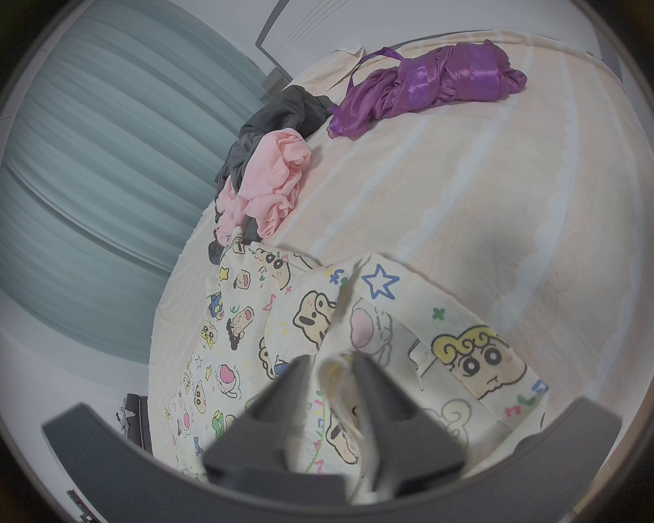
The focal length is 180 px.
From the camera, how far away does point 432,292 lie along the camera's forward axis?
96 millimetres

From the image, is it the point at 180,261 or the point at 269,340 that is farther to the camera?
the point at 180,261

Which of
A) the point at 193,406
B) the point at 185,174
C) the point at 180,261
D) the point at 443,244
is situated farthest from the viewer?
the point at 185,174

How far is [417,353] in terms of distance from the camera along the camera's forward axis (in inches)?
3.58

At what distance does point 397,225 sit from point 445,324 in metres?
0.084

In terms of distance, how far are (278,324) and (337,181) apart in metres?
0.178

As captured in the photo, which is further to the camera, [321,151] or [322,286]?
[321,151]

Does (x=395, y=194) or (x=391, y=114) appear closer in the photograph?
(x=395, y=194)

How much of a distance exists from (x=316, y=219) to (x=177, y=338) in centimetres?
54.3

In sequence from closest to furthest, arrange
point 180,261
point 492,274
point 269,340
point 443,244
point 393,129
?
point 492,274
point 443,244
point 269,340
point 393,129
point 180,261

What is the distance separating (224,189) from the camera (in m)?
0.308

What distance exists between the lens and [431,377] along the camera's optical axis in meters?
0.079

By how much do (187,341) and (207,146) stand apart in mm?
1322

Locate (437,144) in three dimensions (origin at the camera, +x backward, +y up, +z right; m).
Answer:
(-0.144, 0.117, 0.111)

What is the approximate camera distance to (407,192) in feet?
0.481

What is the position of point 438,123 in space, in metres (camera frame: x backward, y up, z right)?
(-0.152, 0.155, 0.126)

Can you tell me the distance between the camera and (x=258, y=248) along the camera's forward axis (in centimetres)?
18.9

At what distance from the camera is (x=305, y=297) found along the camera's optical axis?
0.141 metres

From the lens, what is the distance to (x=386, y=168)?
0.569 ft

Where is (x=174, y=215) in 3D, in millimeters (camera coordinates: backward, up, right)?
(-1106, 356, -1168)

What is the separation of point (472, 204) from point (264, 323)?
0.692 ft

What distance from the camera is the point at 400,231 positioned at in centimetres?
13.7

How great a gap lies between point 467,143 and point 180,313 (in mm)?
737
